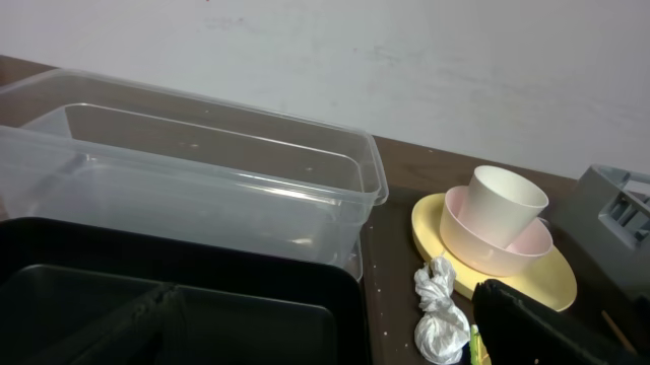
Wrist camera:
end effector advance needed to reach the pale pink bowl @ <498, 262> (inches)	7.7
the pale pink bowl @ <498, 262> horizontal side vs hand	right
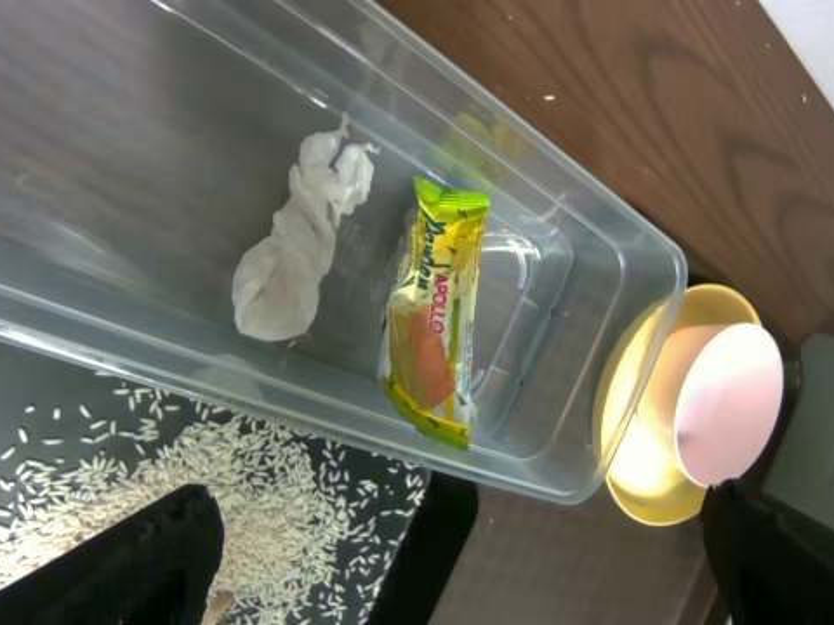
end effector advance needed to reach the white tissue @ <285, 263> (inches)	6.3
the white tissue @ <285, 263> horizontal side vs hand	left
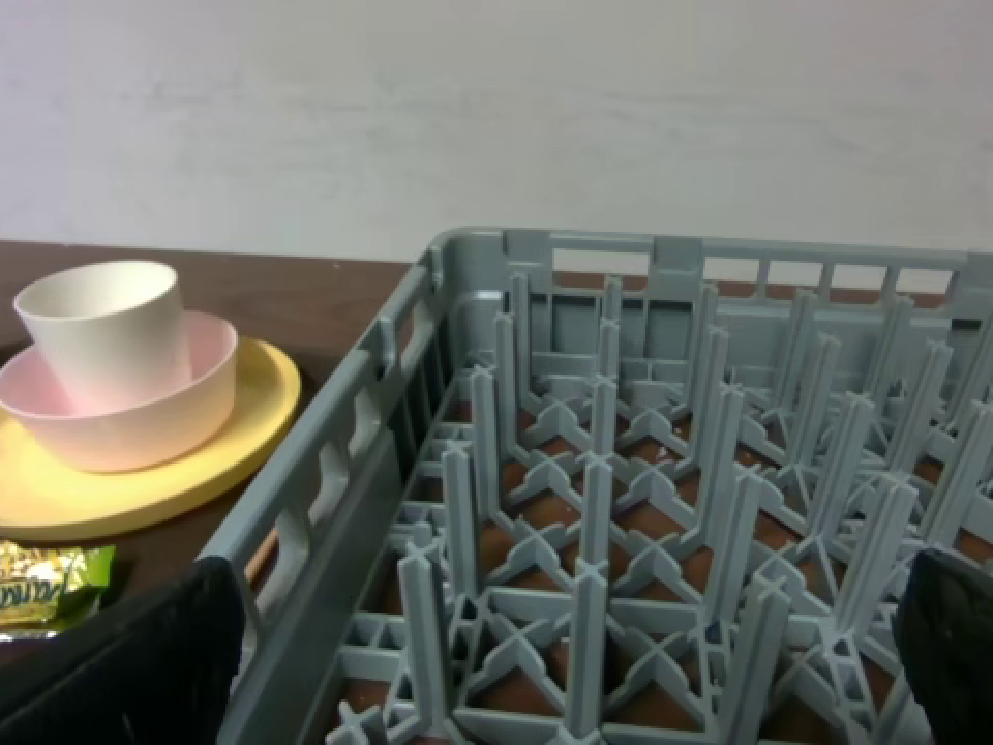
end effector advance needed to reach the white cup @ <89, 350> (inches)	9.1
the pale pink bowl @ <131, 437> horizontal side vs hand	left
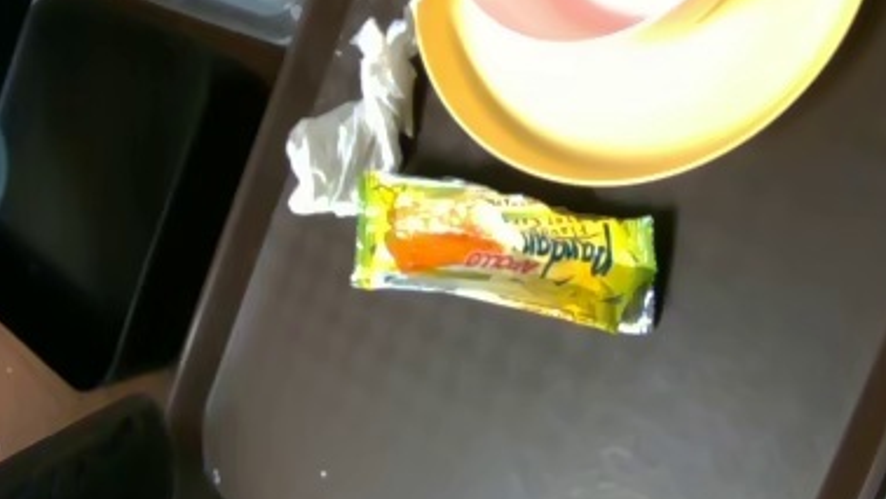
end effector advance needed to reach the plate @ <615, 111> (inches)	8.2
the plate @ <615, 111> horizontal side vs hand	right
